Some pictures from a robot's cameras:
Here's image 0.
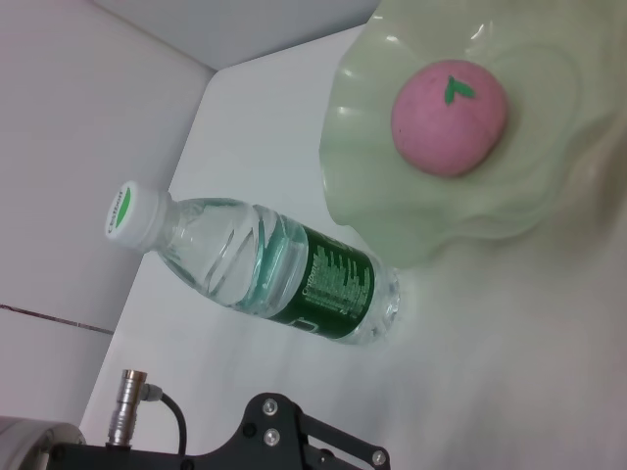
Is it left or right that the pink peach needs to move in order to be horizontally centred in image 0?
left
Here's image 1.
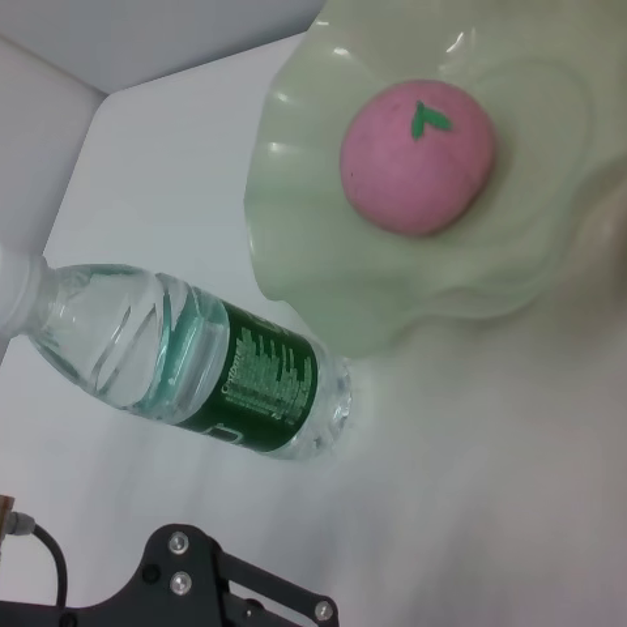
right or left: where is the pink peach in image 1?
right
